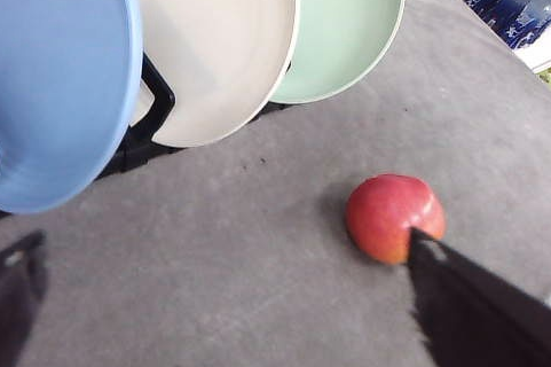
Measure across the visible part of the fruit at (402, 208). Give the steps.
True size: about 8.2 cm
Edge pixels: (354, 241), (432, 189)
Size in pixels = sqrt((432 - 354)^2 + (241 - 189)^2) = 94 px
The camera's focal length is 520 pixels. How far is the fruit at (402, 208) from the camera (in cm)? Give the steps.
Depth = focal length * true size / size in pixels = 520 * 8.2 / 94 = 45.4 cm
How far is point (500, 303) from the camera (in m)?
0.091
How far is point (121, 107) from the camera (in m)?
0.282
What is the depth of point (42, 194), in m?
0.322
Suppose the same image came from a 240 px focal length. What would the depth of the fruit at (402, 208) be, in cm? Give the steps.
Depth = focal length * true size / size in pixels = 240 * 8.2 / 94 = 20.9 cm
